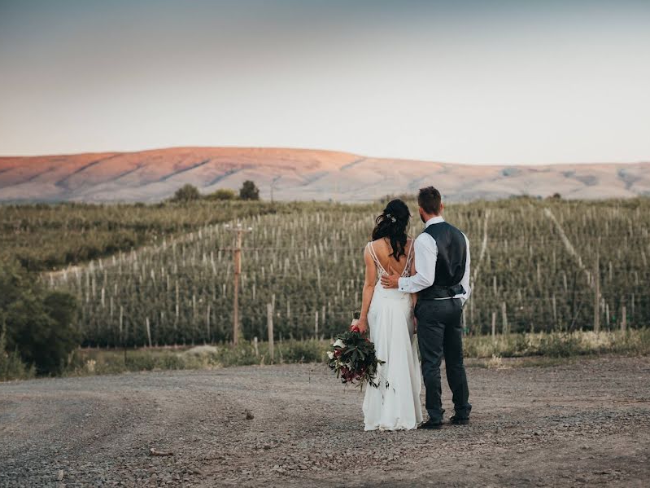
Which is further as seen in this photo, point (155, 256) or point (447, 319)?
point (155, 256)

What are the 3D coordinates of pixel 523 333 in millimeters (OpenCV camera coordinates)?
(5040, 2272, 21470)

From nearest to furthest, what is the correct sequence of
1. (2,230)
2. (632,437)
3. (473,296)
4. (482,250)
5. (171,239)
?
(632,437) → (473,296) → (482,250) → (171,239) → (2,230)

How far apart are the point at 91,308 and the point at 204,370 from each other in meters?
15.0

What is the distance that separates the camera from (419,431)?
24.2ft

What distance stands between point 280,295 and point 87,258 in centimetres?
1826

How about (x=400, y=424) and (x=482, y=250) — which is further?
(x=482, y=250)

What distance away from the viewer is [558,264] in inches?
1236

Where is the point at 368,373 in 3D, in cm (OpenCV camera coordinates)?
(38, 115, 755)

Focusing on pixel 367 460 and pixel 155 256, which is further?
pixel 155 256

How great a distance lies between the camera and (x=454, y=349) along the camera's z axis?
24.7 feet

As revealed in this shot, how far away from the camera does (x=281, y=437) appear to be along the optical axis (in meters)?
7.80

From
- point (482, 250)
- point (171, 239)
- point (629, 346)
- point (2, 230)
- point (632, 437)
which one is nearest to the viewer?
point (632, 437)

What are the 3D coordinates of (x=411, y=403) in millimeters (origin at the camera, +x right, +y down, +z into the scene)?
(771, 1425, 7566)

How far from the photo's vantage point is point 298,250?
118ft

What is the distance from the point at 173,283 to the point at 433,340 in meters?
25.6

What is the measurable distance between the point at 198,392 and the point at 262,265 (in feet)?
72.6

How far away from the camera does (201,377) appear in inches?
550

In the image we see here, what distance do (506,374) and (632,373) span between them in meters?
1.81

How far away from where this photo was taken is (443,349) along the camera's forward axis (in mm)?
7642

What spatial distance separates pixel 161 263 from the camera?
3554 centimetres

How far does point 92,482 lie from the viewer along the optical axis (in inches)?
255

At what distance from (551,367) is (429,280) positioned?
21.1 ft
